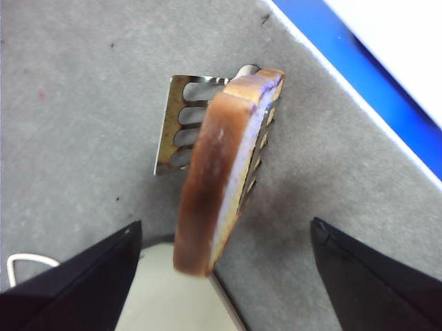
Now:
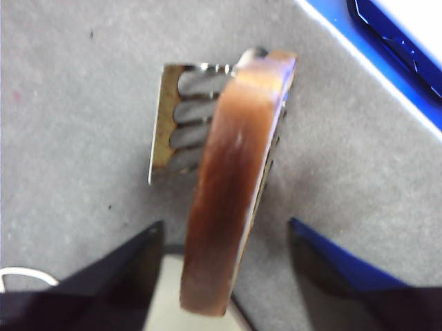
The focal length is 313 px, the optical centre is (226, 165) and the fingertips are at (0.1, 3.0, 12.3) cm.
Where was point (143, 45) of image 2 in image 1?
[156, 57]
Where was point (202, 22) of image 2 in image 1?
[207, 40]
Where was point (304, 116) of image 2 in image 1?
[289, 124]
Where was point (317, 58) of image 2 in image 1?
[301, 76]
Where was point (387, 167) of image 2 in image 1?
[357, 170]
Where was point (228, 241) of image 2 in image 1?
[209, 210]
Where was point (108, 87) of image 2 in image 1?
[124, 92]
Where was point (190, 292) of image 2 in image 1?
[180, 251]
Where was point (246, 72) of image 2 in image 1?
[233, 83]
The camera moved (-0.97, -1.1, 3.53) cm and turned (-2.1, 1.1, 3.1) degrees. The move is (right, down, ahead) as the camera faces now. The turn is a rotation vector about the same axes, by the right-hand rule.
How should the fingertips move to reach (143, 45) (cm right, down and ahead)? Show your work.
Same point in image 1: (156, 57)
Lens distortion: small
Corrected for the turn = (156, 57) rotated by (2.1, -1.1, -3.1) degrees = (143, 48)
Disparity in y = 48 − 45 = 3 px, too small to triangulate
Depth ≈ 25.3 cm
Right of the camera = (x − centre x) × depth / focal length = (143 − 226) × 25.3 / 313 = -6.7 cm
Down from the camera = (y − centre y) × depth / focal length = (45 − 165) × 25.3 / 313 = -9.7 cm
Offset = (right, down, depth) − fingertips = (-6.7, -9.7, 25.3) − (0.1, 3.0, 12.3) = (-6.8, -12.7, 13.0) cm
Between the fingers? no
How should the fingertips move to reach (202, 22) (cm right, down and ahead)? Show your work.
Same point in image 1: (207, 40)
Lens distortion: small
Corrected for the turn = (207, 40) rotated by (2.1, -1.1, -3.1) degrees = (193, 28)
Disparity in x = 193 − 202 = -9 px, too small to triangulate
Depth ≈ 22.7 cm
Right of the camera = (x − centre x) × depth / focal length = (202 − 226) × 22.7 / 313 = -1.7 cm
Down from the camera = (y − centre y) × depth / focal length = (22 − 165) × 22.7 / 313 = -10.4 cm
Offset = (right, down, depth) − fingertips = (-1.7, -10.4, 22.7) − (0.1, 3.0, 12.3) = (-1.8, -13.4, 10.4) cm
Between the fingers? no
